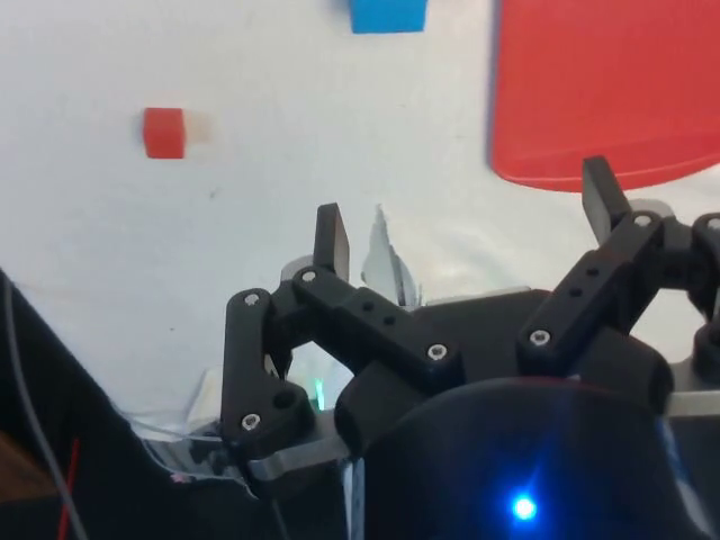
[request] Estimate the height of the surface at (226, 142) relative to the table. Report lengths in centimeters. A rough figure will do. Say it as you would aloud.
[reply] zero centimetres
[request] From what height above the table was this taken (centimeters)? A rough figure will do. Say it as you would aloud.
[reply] forty-eight centimetres
